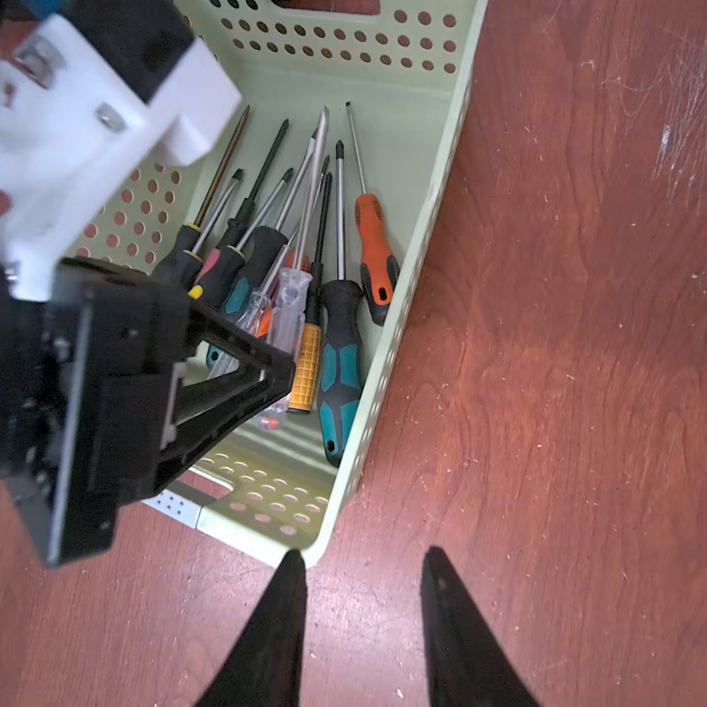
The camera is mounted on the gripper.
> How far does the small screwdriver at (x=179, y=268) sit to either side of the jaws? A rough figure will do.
Left: 137 millimetres.
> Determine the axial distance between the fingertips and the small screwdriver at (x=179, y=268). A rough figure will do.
Around 212 millimetres.
